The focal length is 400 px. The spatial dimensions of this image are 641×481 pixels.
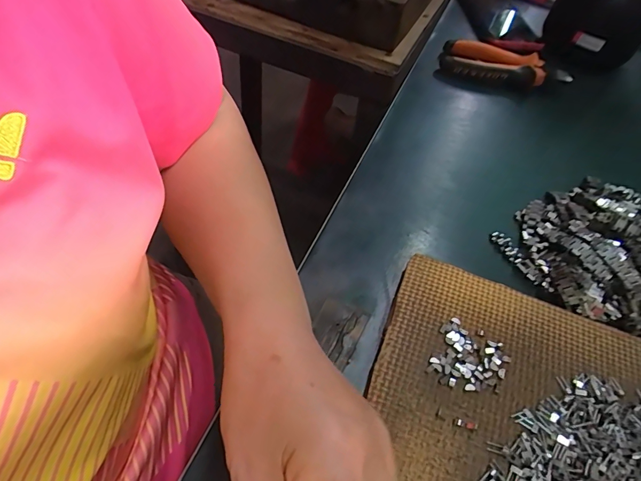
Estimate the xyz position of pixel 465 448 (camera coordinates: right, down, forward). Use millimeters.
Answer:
(84, 121, 233)

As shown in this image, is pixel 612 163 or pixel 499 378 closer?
pixel 499 378

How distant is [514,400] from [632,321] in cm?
12.0

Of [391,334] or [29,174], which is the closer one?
[29,174]

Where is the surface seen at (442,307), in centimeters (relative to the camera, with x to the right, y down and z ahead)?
(8.6, 4.7, 28.4)

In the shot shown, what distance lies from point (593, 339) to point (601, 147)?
298 mm

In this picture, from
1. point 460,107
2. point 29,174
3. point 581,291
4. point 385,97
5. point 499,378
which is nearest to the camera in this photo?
point 29,174

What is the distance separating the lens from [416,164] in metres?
0.380

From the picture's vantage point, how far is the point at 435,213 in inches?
13.88

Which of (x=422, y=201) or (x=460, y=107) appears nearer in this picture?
(x=422, y=201)

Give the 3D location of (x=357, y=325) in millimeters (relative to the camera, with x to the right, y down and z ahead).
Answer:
(26, 59, 280)

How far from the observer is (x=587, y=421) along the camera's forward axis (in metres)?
0.242

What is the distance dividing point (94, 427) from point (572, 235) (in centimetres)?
34.2

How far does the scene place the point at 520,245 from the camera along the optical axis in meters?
0.332

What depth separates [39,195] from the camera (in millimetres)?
148

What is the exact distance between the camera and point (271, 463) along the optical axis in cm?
15.7

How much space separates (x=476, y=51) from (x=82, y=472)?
1.750ft

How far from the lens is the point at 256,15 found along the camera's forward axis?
1.770ft

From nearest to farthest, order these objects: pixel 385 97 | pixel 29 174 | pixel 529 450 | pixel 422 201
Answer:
pixel 29 174, pixel 529 450, pixel 422 201, pixel 385 97

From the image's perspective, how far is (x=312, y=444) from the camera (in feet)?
0.497

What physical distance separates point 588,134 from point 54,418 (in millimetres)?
569

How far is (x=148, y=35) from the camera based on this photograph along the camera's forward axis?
0.210 m

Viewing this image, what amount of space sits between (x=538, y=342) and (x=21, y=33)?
0.323m
